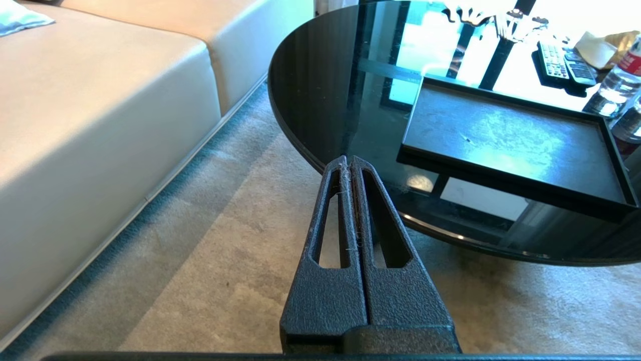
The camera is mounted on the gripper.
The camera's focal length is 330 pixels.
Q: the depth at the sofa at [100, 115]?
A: 0.636m
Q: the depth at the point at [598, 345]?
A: 0.770m
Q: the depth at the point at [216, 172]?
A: 1.125m
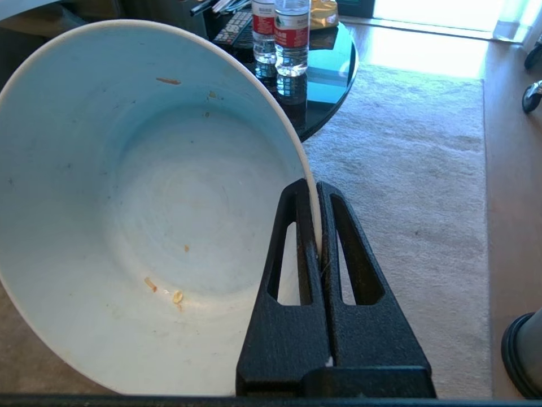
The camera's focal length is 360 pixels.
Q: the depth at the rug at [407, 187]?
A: 1.085m
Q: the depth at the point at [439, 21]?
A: 1.818m
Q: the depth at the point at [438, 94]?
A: 1.405m
